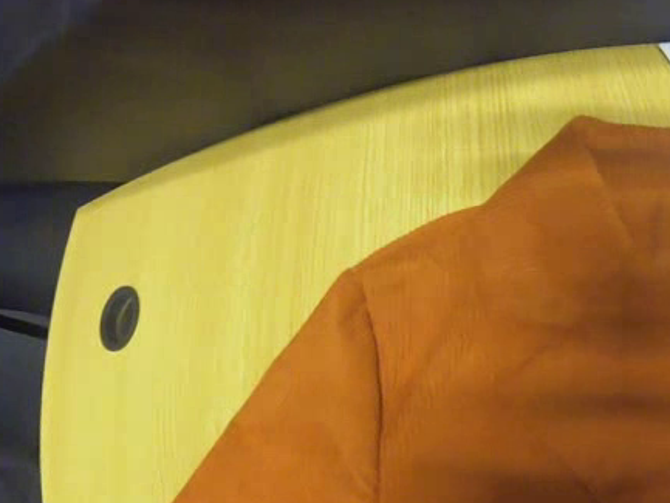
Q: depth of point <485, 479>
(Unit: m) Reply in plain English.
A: The range from the camera to point <485, 479> is 0.185 metres.
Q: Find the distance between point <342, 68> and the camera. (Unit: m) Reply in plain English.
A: Looking through the camera, point <342, 68> is about 0.282 metres away.
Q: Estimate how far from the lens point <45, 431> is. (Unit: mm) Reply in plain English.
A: Measured from the camera, point <45, 431> is 407 millimetres away.
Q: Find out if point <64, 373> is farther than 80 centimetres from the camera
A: no
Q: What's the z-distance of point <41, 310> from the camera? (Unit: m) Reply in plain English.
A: The camera sees point <41, 310> at a depth of 0.648 metres.
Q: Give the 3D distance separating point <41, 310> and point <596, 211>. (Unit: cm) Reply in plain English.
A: A string stretched from point <41, 310> to point <596, 211> would measure 72.5 centimetres.
